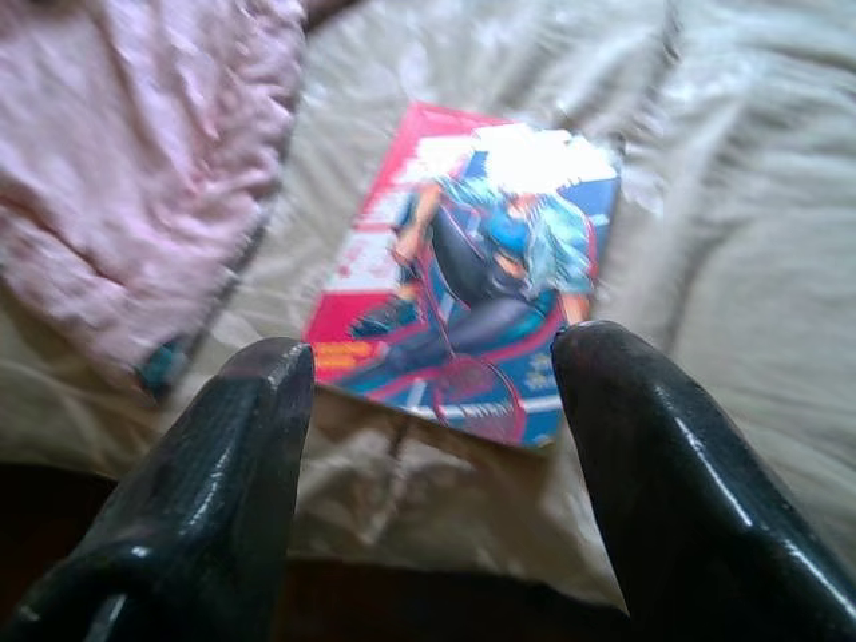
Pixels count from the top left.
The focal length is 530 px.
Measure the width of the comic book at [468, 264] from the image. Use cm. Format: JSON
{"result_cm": 14.8}
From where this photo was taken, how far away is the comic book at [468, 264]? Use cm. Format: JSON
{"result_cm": 31.5}
